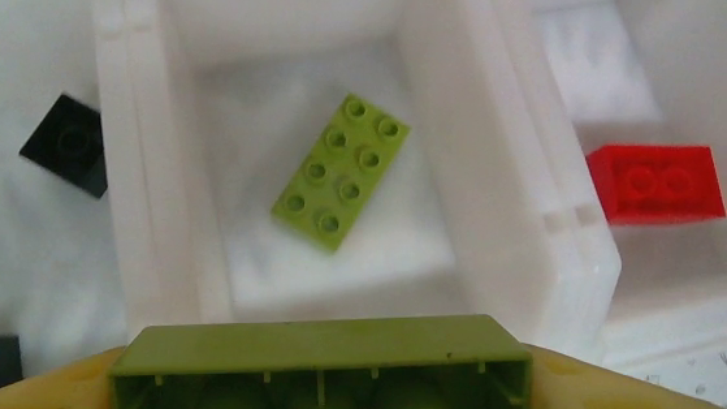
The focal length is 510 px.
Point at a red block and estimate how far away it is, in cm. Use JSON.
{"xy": [647, 184], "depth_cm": 21.2}
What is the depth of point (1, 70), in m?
0.207
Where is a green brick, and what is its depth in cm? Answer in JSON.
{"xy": [320, 203], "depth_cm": 20.7}
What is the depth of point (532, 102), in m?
0.160
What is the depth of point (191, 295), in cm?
14.1
